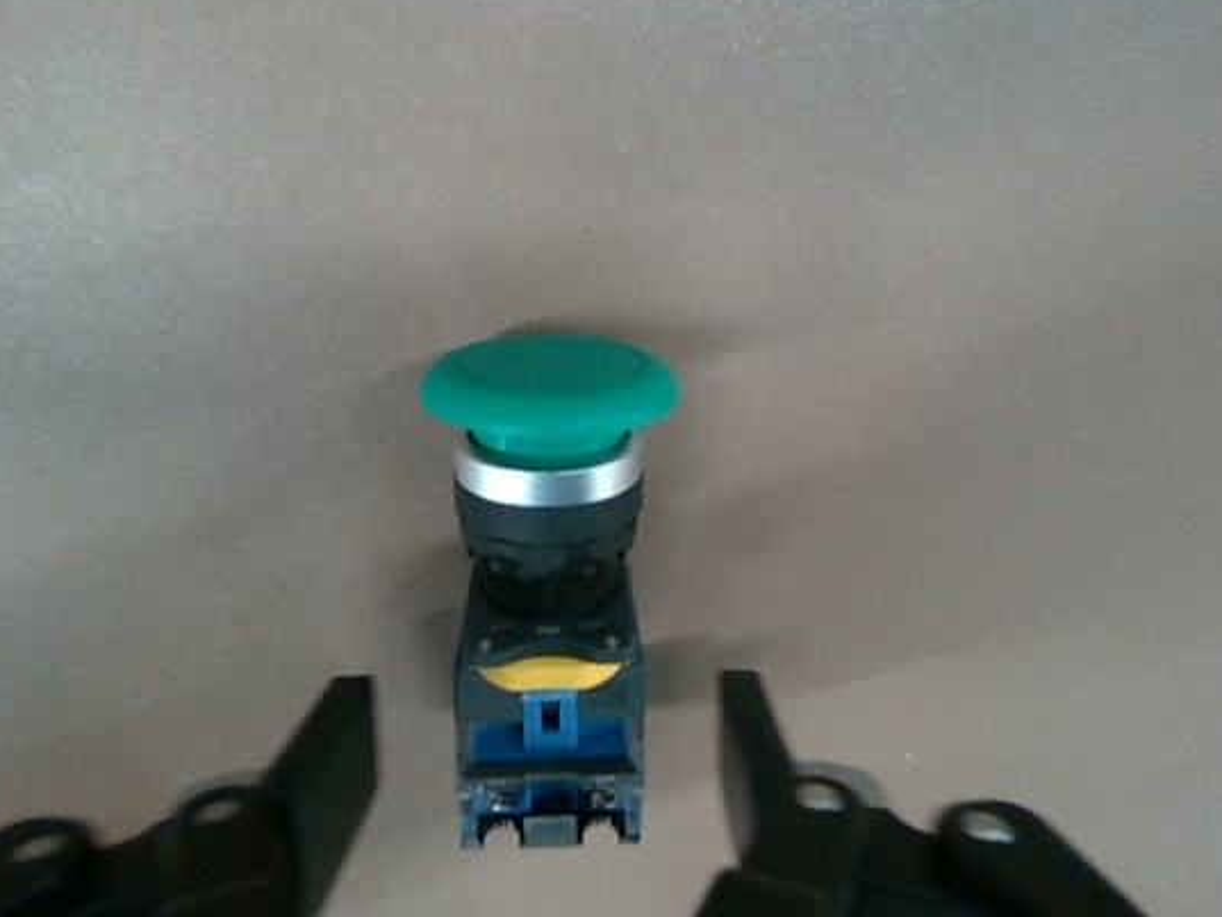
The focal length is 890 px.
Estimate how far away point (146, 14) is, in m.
0.133
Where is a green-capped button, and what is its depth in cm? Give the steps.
Position in the image: (542, 399)
Edge pixels: (424, 401), (676, 401)
Size in the image = 676 - 424 = 252 px
Actual size ≈ 3.7 cm
Distance from the camera = focal length * actual size / size in the image = 890 * 3.7 / 252 = 13.1 cm
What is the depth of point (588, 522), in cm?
13.0
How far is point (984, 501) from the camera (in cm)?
16.3
